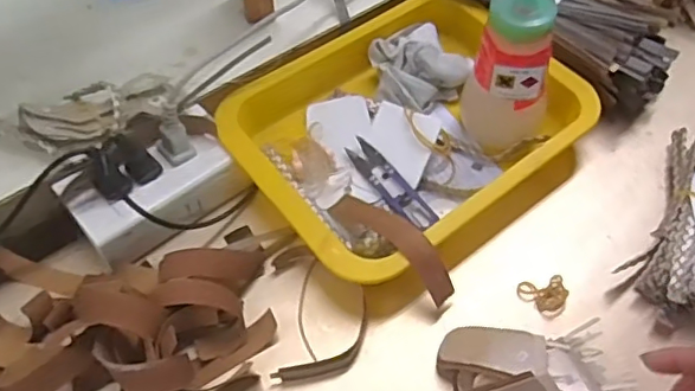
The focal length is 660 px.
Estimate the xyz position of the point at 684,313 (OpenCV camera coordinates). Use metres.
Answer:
(0.229, 0.080, 0.438)

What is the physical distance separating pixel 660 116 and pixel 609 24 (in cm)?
9.2

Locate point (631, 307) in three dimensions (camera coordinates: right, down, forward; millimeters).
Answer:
(197, 78, 450)

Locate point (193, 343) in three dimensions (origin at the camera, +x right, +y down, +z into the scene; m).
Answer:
(-0.098, 0.095, 0.440)

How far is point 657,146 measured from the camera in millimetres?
524

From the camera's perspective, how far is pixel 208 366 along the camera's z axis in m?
0.437

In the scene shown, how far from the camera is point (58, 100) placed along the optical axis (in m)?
0.518

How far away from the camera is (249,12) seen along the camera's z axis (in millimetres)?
553

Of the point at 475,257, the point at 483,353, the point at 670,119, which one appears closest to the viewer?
the point at 483,353

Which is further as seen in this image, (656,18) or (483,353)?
(656,18)

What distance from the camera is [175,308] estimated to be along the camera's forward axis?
0.421m

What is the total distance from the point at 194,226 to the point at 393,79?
0.637 feet

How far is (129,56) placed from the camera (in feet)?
1.808

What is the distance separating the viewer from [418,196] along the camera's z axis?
0.488 meters

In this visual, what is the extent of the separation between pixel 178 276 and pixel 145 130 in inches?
4.84

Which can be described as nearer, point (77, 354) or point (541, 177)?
point (77, 354)

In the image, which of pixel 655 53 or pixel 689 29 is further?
pixel 689 29

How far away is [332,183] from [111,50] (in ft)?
0.711

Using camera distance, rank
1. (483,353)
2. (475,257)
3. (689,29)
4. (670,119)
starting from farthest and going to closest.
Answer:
(689,29) → (670,119) → (475,257) → (483,353)

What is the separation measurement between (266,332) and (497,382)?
6.09 inches

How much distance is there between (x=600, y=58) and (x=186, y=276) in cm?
35.1

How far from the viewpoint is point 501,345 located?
414 mm

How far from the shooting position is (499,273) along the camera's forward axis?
0.468 m
